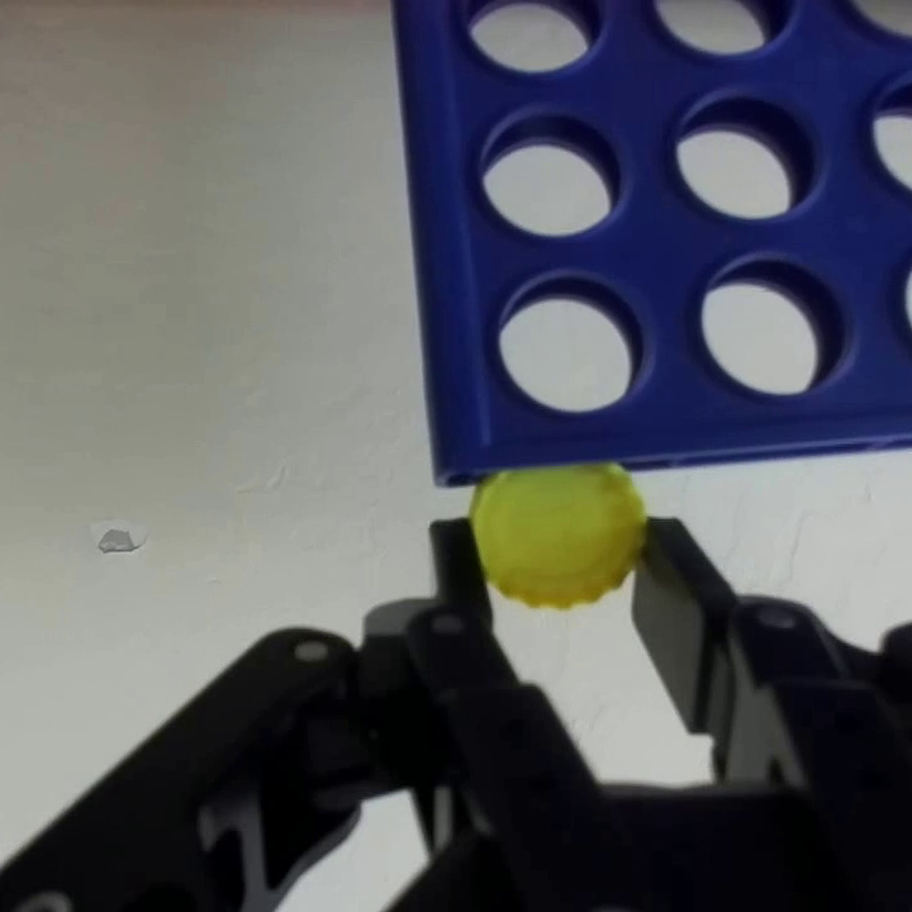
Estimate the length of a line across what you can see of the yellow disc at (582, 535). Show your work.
Real size ≈ 2.9 cm
Edge pixels: (478, 544), (644, 531)
Apparent size = √((644 − 478)² + (544 − 531)²) = 167 px
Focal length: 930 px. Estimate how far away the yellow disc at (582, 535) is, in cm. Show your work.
Depth = focal length × real size ÷ apparent size = 930 × 2.9 ÷ 167 = 16.1 cm
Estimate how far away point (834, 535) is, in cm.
40.2
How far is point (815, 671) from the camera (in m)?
0.112
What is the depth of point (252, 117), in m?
0.388
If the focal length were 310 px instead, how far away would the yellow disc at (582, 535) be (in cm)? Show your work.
Depth = focal length × real size ÷ apparent size = 310 × 2.9 ÷ 167 = 5.4 cm
